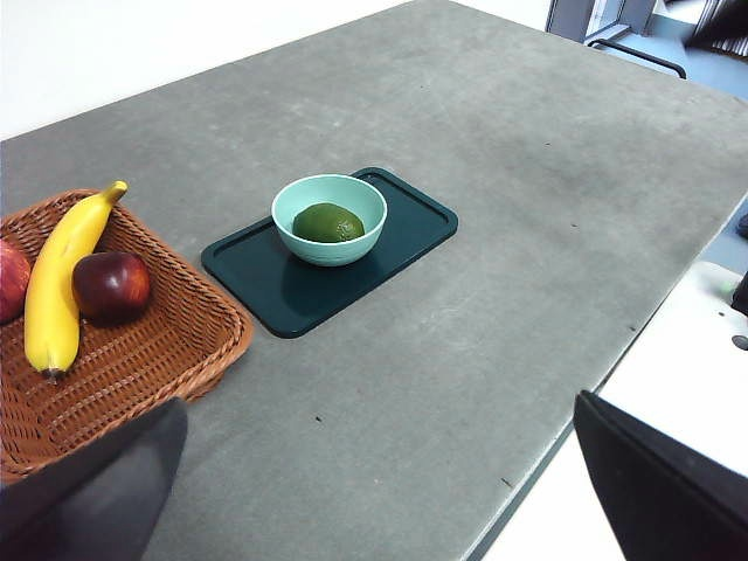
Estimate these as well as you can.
**Question:** In this image, is the teal bowl narrower than 2 inches?
**Answer:** Nope.

**Question:** Depth check: which is nearer the camera, the brown wicker basket or the teal bowl?
**Answer:** The brown wicker basket is nearer.

**Question:** In terms of depth, which comes first from the camera: the banana or the dark tray?
**Answer:** The closer one is the banana.

